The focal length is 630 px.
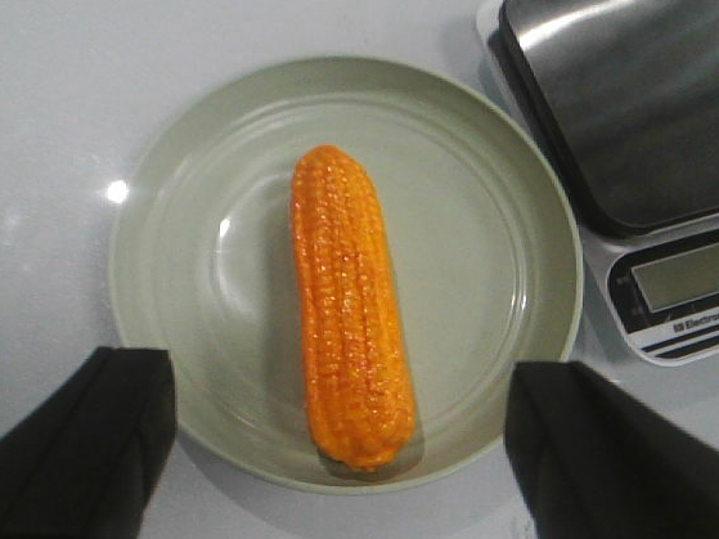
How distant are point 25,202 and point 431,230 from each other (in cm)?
18.8

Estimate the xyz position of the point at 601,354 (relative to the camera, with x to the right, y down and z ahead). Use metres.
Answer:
(0.110, 0.039, 0.293)

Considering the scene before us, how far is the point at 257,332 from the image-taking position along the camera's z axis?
0.892 ft

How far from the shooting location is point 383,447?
0.231 meters

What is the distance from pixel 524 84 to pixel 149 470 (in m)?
0.262

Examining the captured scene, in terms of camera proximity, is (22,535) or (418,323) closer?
(22,535)

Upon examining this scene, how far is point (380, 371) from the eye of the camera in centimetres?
23.3

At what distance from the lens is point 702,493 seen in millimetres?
73

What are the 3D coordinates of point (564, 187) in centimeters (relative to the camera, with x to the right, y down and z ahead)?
(9.3, -3.8, 28.9)

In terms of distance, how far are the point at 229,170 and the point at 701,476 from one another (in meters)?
0.249

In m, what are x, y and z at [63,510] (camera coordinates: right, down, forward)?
(-0.034, 0.027, 0.073)

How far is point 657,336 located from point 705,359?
0.143 feet

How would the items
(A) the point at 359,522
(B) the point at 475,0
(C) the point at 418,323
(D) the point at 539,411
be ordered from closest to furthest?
1. (D) the point at 539,411
2. (A) the point at 359,522
3. (C) the point at 418,323
4. (B) the point at 475,0

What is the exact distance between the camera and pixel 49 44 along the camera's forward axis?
32.0cm

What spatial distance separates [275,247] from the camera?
0.286 metres

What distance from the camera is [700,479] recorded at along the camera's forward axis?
75mm

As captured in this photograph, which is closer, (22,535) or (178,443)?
(22,535)

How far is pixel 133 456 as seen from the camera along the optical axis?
0.087 meters

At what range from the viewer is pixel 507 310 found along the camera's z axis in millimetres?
283

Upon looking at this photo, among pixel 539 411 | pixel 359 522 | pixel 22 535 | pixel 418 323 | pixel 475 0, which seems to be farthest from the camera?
pixel 475 0

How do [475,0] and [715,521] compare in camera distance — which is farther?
[475,0]

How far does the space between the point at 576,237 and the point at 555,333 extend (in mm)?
44

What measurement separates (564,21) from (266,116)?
15.2 cm
